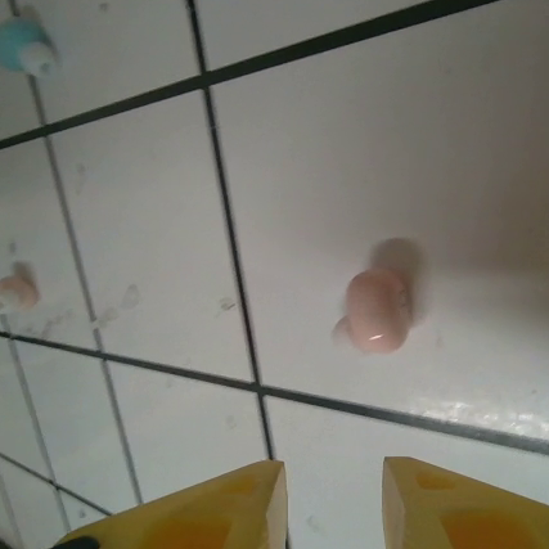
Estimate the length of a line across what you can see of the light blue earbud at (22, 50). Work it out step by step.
Actual size ≈ 2.0 cm
Opposite edges: (19, 71), (28, 18)
Size in pixels = √((28 - 19)² + (71 - 18)²) = 54 px
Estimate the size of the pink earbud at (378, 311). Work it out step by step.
Actual size ≈ 2.2 cm
Opposite edges: (366, 352), (391, 269)
Size in pixels = √((391 - 366)² + (352 - 269)²) = 87 px
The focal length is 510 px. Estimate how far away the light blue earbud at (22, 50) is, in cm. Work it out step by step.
Distance from the camera = focal length · actual size / size in pixels = 510 · 2.0 / 54 = 18.9 cm
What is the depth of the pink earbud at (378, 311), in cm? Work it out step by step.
Distance from the camera = focal length · actual size / size in pixels = 510 · 2.2 / 87 = 12.9 cm
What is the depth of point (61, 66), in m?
0.190
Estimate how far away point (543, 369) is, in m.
0.115
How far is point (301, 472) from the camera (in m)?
0.174
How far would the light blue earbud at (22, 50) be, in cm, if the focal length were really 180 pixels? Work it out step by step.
Distance from the camera = focal length · actual size / size in pixels = 180 · 2.0 / 54 = 6.7 cm
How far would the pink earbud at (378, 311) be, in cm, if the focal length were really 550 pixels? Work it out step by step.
Distance from the camera = focal length · actual size / size in pixels = 550 · 2.2 / 87 = 13.9 cm
